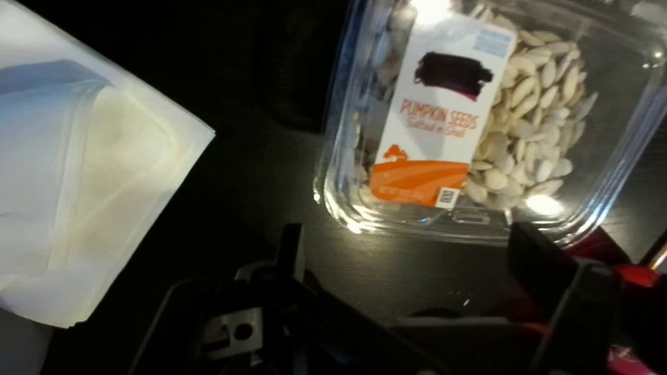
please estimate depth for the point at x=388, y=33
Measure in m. 0.168 metres
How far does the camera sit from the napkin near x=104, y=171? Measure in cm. 21.7 centimetres
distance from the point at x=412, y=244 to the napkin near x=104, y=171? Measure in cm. 21.7 centimetres
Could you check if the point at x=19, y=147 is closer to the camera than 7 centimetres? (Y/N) N
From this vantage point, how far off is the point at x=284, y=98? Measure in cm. 22.8 centimetres
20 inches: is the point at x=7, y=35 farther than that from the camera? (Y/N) N
